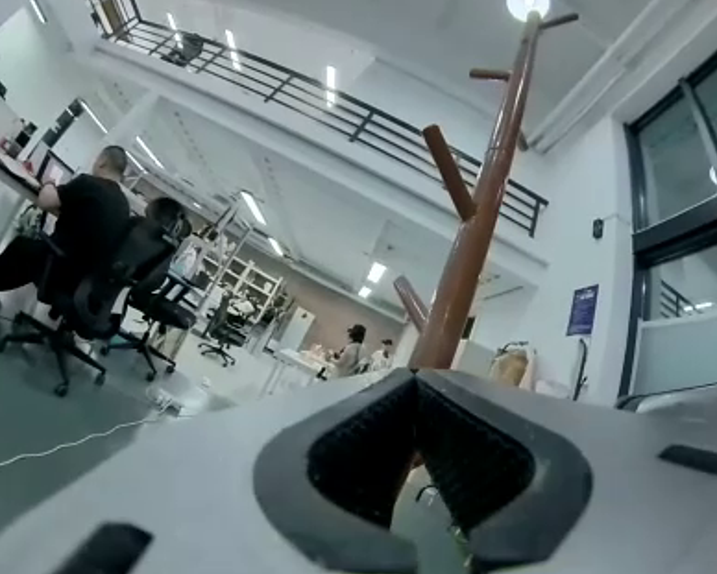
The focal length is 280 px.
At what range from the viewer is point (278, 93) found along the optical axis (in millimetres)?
3096

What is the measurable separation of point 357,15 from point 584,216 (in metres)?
4.121

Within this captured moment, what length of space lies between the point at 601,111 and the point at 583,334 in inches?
118.42

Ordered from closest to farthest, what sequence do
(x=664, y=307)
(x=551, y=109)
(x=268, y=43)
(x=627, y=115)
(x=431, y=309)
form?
(x=431, y=309) < (x=664, y=307) < (x=627, y=115) < (x=551, y=109) < (x=268, y=43)

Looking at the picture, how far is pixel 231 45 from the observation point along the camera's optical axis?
3331 mm

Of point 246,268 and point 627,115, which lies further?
point 246,268

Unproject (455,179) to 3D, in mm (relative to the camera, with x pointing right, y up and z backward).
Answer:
(84, 94, -222)

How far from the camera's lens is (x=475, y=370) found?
299.0 centimetres

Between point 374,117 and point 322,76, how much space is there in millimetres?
1056

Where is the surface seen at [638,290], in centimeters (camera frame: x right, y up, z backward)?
(238.8, -14.8, -171.0)

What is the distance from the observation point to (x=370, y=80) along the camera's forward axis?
3.321 meters

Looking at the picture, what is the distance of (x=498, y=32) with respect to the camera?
2.287m

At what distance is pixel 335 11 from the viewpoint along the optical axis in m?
2.937

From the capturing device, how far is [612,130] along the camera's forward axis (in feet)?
6.953

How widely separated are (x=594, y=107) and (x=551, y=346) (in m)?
3.135

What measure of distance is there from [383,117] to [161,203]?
9.413 ft

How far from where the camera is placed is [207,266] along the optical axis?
3.114 metres

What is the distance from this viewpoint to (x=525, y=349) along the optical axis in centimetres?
199.2

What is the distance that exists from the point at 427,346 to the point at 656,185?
12.054ft

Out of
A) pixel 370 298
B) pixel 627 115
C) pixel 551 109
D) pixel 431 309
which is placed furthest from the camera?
pixel 370 298

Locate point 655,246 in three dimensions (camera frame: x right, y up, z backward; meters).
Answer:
(2.539, 0.235, -1.582)

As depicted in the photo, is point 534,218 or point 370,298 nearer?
point 534,218

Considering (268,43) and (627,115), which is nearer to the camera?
(627,115)
